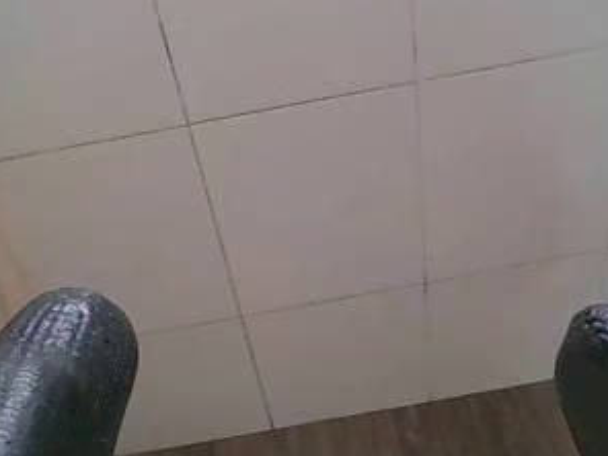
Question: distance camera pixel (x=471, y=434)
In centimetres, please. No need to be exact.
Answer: Roughly 96 centimetres from the viewpoint.

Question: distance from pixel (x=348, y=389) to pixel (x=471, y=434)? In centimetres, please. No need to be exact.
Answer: Close to 15 centimetres.

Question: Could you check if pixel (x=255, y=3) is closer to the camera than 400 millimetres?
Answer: no

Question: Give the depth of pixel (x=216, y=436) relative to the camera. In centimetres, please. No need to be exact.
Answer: Estimated at 99 centimetres.

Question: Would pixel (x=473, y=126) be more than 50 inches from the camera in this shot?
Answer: no

